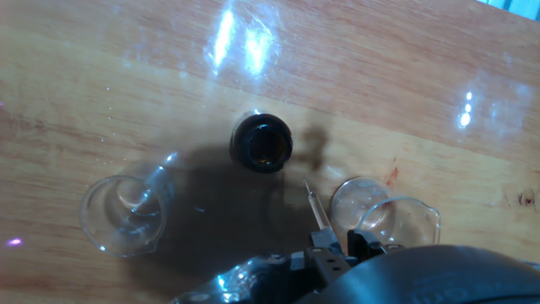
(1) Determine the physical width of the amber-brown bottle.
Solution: 5.6 cm
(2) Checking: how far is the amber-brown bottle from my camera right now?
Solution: 32.3 cm
